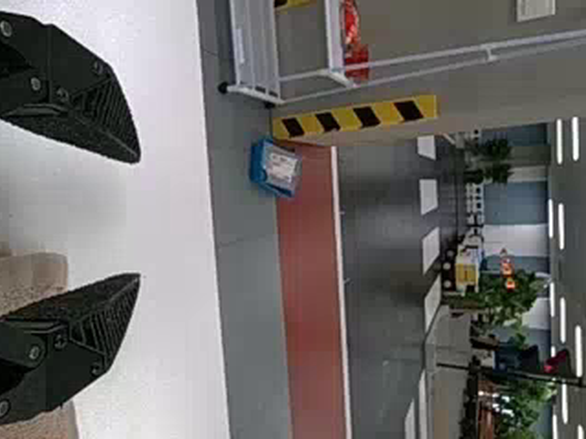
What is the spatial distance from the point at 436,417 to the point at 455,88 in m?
6.494

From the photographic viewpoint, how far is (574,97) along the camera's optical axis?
1540 mm

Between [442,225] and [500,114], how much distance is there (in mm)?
7142

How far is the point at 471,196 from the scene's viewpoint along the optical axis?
13.416 m

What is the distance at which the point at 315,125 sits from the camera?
6.398 feet

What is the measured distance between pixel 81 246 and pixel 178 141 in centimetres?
10.9

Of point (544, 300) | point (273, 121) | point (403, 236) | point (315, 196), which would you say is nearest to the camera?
point (273, 121)

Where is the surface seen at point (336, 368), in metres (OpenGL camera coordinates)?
(0.300, -1.047, -2.792)

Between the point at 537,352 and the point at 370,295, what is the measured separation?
3.616 metres

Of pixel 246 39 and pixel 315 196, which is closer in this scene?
pixel 246 39

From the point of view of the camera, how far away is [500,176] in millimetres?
13005

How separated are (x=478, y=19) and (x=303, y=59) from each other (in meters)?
0.775

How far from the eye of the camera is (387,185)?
4.338 m

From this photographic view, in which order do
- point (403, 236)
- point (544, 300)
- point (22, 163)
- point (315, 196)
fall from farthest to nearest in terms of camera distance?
point (544, 300) → point (403, 236) → point (315, 196) → point (22, 163)

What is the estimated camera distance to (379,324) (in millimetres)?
3920

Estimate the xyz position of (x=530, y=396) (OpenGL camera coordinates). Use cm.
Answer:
(668.4, -499.0, -1132.6)

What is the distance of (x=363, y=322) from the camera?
342.4 cm

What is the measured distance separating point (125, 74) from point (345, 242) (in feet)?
9.387

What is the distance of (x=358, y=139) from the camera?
97.14 inches

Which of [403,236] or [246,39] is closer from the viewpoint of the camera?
[246,39]

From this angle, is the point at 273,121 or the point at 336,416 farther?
the point at 336,416

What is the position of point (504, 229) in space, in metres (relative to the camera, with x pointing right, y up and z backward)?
(6.885, -0.326, -13.093)

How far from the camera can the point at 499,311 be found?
7.863 m
